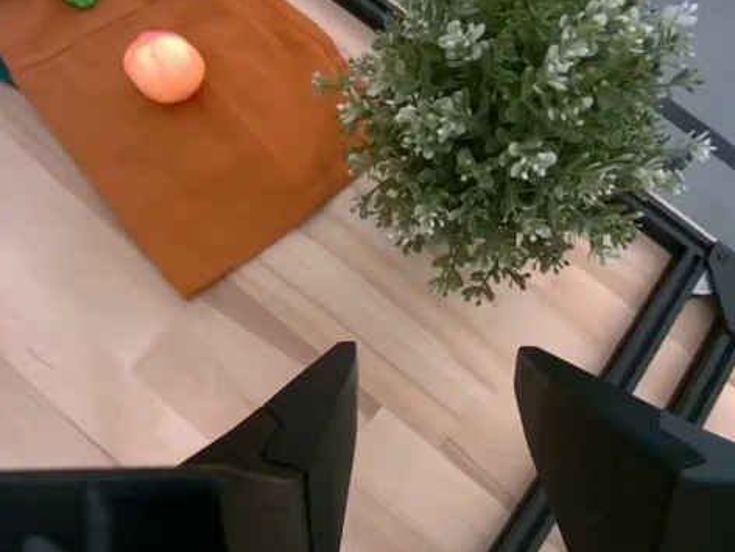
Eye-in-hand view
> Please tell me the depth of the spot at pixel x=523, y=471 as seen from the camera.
Depth: 35.6 centimeters.
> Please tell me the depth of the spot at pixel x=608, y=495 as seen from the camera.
Depth: 7.2 centimeters.
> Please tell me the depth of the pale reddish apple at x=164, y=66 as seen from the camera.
Depth: 37.5 centimeters.
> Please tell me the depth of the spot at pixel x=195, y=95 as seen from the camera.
Depth: 40.9 centimeters.
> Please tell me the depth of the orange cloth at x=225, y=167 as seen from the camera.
Depth: 39.7 centimeters.
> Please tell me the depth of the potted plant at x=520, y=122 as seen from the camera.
Depth: 23.1 centimeters.
